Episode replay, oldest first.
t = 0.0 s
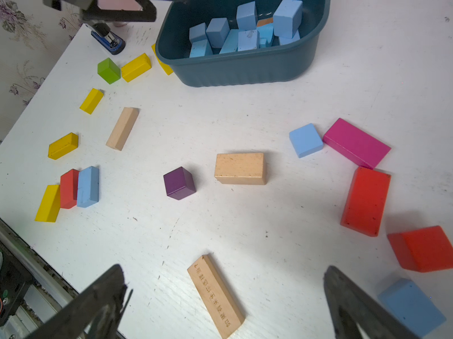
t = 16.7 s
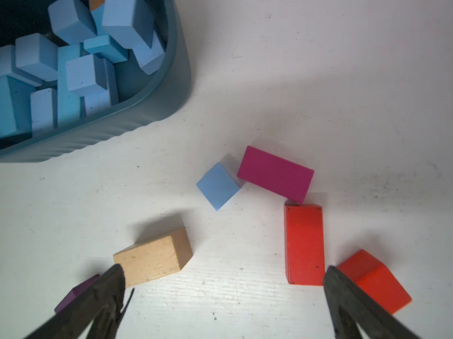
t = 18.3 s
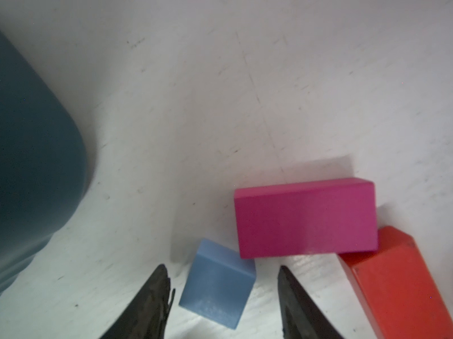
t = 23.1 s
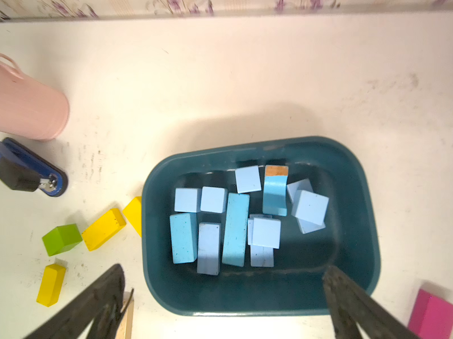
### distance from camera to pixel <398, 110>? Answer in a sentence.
From the lens, pixel <398, 110> is about 25.8 centimeters away.

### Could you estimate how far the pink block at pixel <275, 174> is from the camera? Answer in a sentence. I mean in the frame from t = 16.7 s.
The distance from the camera to the pink block at pixel <275, 174> is 16.6 centimeters.

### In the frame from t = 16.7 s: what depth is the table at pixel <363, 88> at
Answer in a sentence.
Looking through the camera, the table at pixel <363, 88> is about 17.2 centimeters away.

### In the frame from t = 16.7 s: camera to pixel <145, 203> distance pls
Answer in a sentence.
In camera coordinates, pixel <145, 203> has a depth of 19.9 centimeters.

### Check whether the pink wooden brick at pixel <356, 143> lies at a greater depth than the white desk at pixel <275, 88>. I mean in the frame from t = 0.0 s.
no

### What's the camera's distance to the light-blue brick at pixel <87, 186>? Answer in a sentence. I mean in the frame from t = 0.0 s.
The camera is separated from the light-blue brick at pixel <87, 186> by 31.1 centimeters.

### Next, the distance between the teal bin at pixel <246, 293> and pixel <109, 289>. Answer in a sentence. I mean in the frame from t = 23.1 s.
The segment joining the teal bin at pixel <246, 293> and pixel <109, 289> has a length of 17.6 centimeters.

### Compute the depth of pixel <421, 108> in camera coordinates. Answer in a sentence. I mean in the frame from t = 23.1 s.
Pixel <421, 108> sits 25.5 centimeters from the camera.

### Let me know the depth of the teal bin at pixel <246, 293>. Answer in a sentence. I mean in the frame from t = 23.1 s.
The distance between the camera and the teal bin at pixel <246, 293> comes out to 22.0 centimeters.

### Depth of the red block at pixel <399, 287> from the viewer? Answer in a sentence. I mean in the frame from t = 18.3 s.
The camera sees the red block at pixel <399, 287> at a depth of 8.5 centimeters.

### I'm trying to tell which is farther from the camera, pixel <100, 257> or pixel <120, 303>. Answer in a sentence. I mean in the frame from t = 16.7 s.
From the camera's viewpoint, the farther of pixel <100, 257> and pixel <120, 303> is pixel <100, 257>.

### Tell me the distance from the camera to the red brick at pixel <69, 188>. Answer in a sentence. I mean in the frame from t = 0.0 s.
The camera is separated from the red brick at pixel <69, 188> by 32.4 centimeters.

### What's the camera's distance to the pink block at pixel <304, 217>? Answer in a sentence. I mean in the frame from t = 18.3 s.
Measured from the camera, the pink block at pixel <304, 217> is 8.4 centimeters away.

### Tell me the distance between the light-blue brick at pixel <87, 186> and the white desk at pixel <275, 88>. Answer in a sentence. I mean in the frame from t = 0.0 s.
distance from the light-blue brick at pixel <87, 186> to the white desk at pixel <275, 88> is roughly 33.3 centimeters

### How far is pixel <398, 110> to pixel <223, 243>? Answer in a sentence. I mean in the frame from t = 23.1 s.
Taking depth into account, pixel <398, 110> and pixel <223, 243> are 29.0 centimeters apart.

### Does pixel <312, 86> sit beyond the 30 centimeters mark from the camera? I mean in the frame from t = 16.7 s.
no

